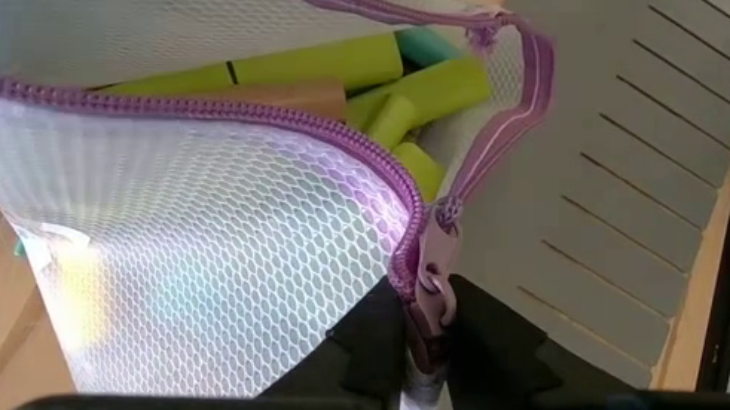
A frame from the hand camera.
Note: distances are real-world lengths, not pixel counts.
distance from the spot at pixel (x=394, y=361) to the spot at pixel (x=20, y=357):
9.2 inches
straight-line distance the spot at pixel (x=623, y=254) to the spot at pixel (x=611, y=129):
3.2 inches
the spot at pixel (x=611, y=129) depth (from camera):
12.2 inches
